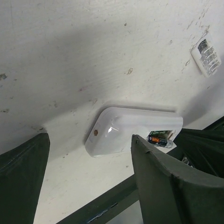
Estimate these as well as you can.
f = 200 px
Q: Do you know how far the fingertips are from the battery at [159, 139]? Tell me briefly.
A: The battery at [159, 139] sits 10.2 cm from the gripper's fingertips.
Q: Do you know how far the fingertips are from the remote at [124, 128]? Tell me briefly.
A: The remote at [124, 128] sits 3.9 cm from the gripper's fingertips.
